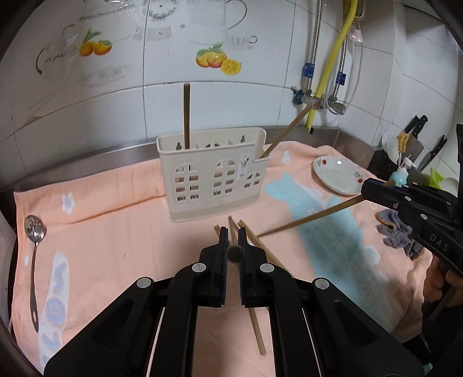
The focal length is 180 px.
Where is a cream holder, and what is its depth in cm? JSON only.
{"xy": [213, 171], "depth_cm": 27.3}
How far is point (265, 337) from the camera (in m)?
0.17
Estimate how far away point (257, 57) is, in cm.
31.2
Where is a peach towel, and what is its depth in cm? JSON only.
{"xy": [116, 232], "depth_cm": 26.7}
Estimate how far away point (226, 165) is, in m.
0.28
